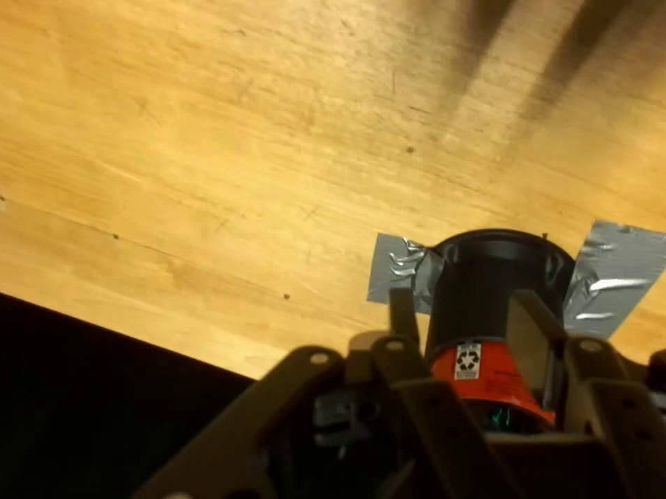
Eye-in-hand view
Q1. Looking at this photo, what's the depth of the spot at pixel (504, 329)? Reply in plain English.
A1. 256 mm from the camera.

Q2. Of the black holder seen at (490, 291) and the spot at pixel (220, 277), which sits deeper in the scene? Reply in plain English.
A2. It would be the spot at pixel (220, 277).

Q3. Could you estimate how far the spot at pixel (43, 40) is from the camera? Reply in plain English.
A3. The camera is 275 mm from the spot at pixel (43, 40).

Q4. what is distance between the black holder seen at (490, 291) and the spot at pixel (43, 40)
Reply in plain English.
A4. approx 269 mm

